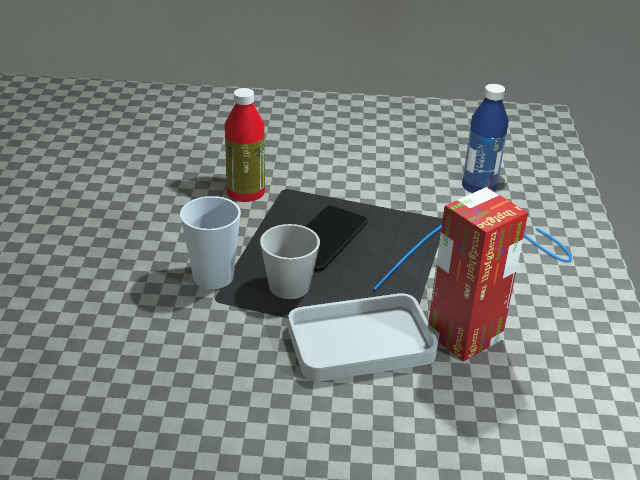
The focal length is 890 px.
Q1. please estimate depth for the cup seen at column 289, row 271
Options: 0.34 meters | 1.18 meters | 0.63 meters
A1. 1.18 meters

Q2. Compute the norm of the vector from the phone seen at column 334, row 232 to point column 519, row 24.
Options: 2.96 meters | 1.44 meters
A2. 2.96 meters

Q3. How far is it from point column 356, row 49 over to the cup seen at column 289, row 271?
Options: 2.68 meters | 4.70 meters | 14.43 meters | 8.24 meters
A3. 2.68 meters

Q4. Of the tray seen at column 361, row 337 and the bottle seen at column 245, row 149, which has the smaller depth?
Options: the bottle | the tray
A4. the tray

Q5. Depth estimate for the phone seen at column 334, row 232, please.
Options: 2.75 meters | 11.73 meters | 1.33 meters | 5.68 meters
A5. 1.33 meters

